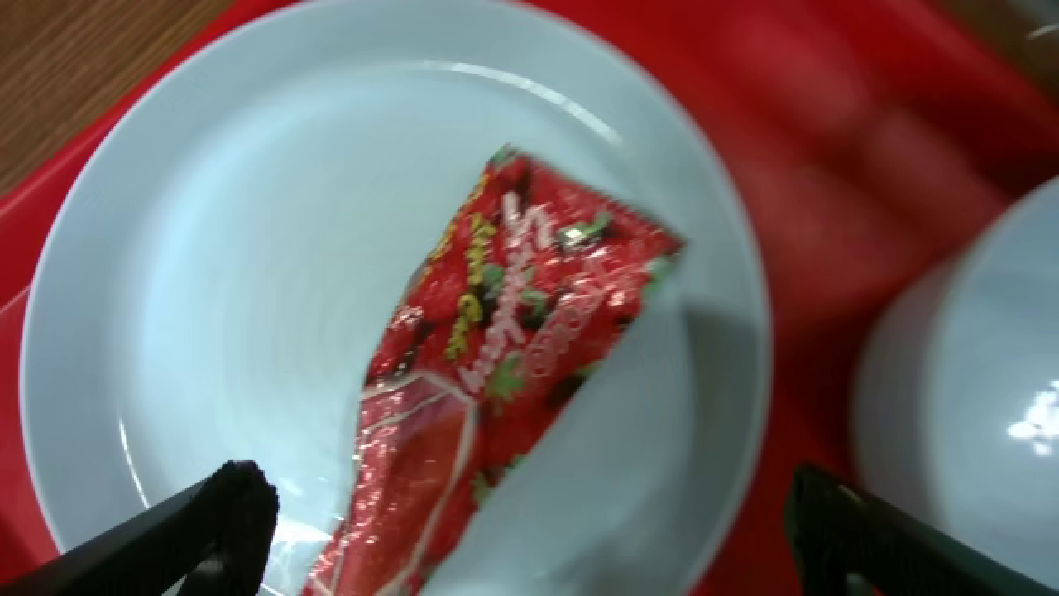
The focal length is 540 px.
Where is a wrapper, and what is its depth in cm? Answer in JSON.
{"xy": [546, 265], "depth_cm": 13.7}
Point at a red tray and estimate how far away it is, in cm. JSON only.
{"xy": [884, 134], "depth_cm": 15.8}
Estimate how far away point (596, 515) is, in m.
0.14
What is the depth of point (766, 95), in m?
0.16
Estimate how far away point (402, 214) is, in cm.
15.7
